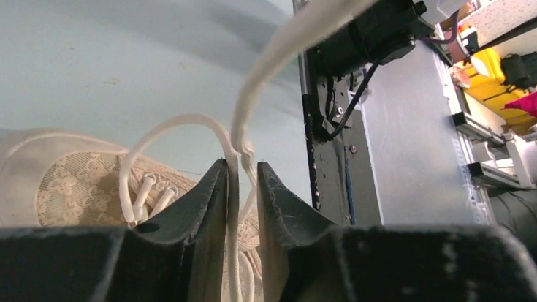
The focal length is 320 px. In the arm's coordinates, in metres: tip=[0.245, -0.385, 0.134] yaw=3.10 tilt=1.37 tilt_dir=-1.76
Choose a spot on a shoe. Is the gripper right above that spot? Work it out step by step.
Shoe: at (41, 181)
Going straight down, the gripper lands at: (146, 209)
Gap right in the image ≈ -0.075 m
Gap up in the image ≈ -0.001 m
Image right, in the arm's axes = (cos(yaw), sin(yaw)) = (cos(3.10), sin(3.10)) = (-0.999, 0.042)
Image up, in the arm's axes = (-sin(yaw), cos(yaw)) = (-0.042, -0.999)
Move = gap right × image right + gap up × image up = -0.075 × (-0.999, 0.042) + (-0.001) × (-0.042, -0.999) = (0.075, -0.002) m
Goal = tip + move = (0.245, -0.385) + (0.075, -0.002) = (0.320, -0.387) m
Length of the move = √(0.075² + (-0.002)²) = 0.075 m
Lined up (within 0.02 m)? 0.075 ≥ 0.02, so no
